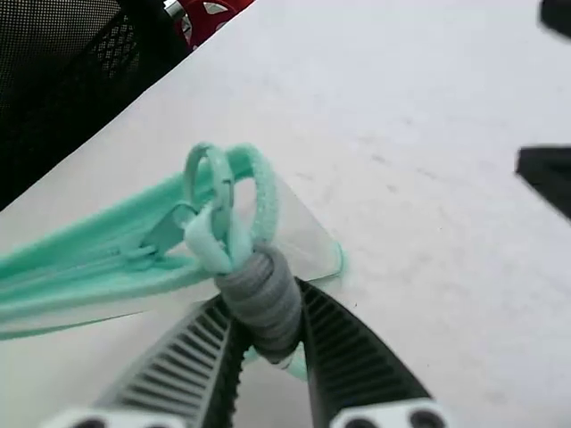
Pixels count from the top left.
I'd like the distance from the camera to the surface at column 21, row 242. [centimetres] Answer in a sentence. The camera is separated from the surface at column 21, row 242 by 41 cm.
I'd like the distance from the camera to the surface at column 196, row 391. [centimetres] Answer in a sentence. The camera is separated from the surface at column 196, row 391 by 8 cm.
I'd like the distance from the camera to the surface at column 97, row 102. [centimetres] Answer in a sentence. The camera is separated from the surface at column 97, row 102 by 76 cm.
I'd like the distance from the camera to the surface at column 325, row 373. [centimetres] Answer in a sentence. The camera is separated from the surface at column 325, row 373 by 9 cm.
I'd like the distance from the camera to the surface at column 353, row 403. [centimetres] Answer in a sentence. The camera is separated from the surface at column 353, row 403 by 8 cm.
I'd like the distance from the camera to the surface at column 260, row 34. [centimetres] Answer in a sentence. The camera is separated from the surface at column 260, row 34 by 47 cm.
